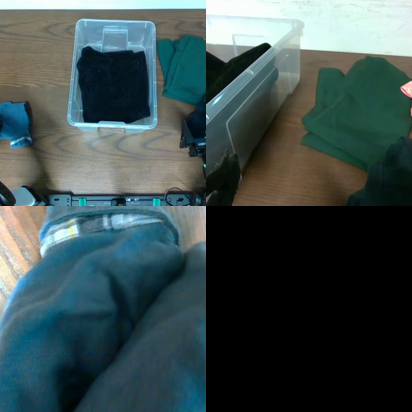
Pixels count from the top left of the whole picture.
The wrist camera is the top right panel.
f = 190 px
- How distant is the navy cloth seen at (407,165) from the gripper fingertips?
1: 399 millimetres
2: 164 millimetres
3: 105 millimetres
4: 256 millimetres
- 2
